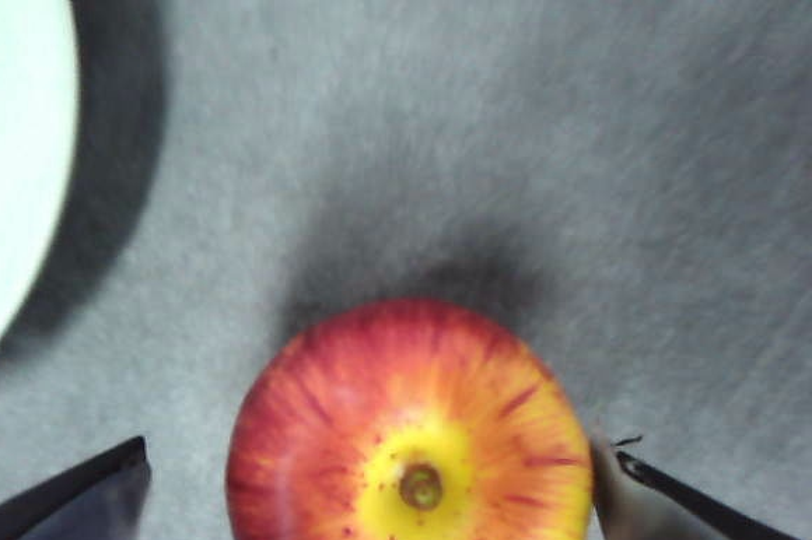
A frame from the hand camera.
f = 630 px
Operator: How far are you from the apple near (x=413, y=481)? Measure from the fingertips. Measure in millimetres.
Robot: 27
